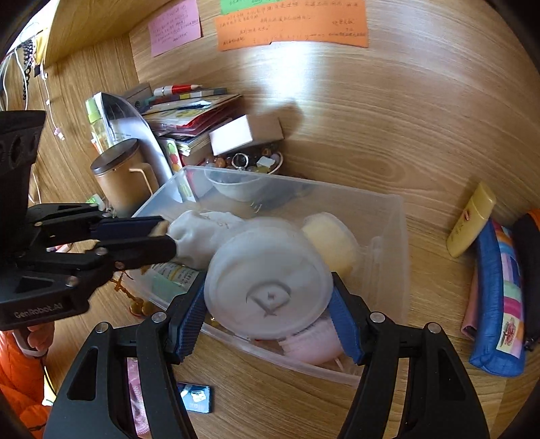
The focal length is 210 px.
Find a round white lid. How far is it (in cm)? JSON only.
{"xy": [266, 283], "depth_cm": 9.8}
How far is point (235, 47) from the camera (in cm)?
21.0
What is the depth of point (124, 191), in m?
0.254
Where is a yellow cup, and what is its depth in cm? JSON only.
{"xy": [332, 239], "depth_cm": 15.3}
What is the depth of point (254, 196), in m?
0.248
